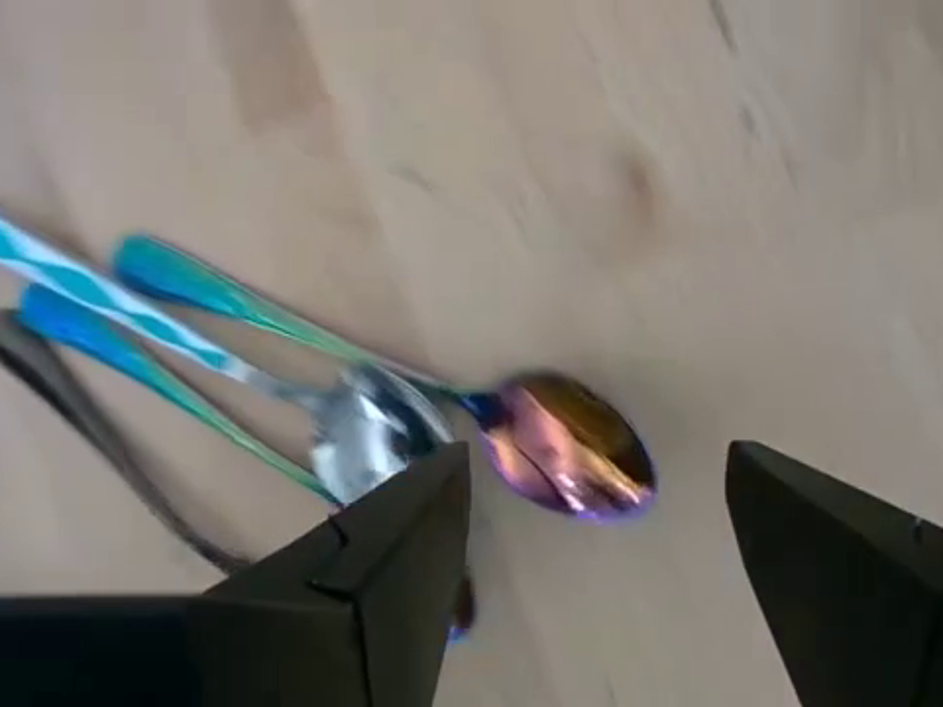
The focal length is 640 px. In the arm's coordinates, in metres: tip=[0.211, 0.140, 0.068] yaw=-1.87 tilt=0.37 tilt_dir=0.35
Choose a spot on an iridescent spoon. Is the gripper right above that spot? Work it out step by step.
Iridescent spoon: at (568, 444)
Where the gripper would land: (630, 408)
Offset right in the picture ≈ -0.015 m
Offset up in the picture ≈ -0.008 m
Picture right, in the arm's axes = (cos(yaw), sin(yaw)) = (cos(-1.87), sin(-1.87)) = (-0.295, -0.956)
Picture up, in the arm's axes = (-sin(yaw), cos(yaw)) = (0.956, -0.295)
Move = offset right · picture right + offset up · picture up = -0.015 · (-0.295, -0.956) + (-0.008) · (0.956, -0.295) = (-0.003, 0.017) m
Target = tip + move = (0.211, 0.140) + (-0.003, 0.017) = (0.208, 0.157) m
Length of the move = √((-0.003)² + 0.017²) = 0.017 m
Lined up (within 0.02 m)? 0.017 < 0.02, so yes
